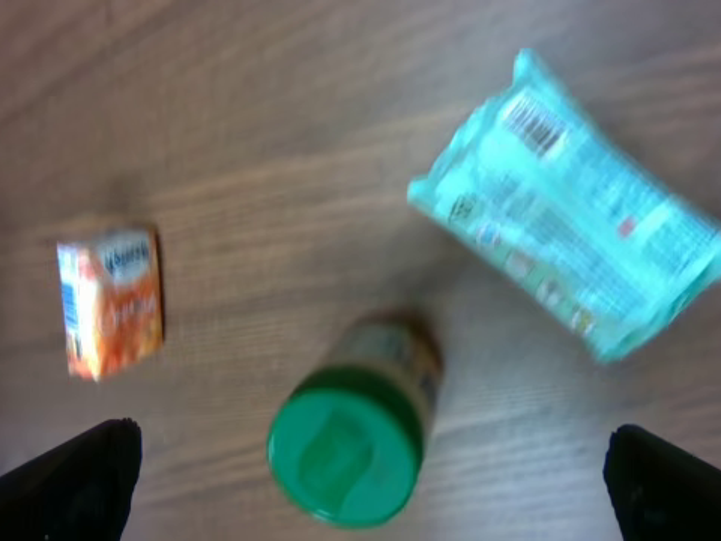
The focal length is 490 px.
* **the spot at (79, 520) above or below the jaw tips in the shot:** Below
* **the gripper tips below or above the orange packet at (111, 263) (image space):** Below
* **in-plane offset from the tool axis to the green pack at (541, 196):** 7 cm to the right, 1 cm up
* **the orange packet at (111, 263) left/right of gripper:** Left
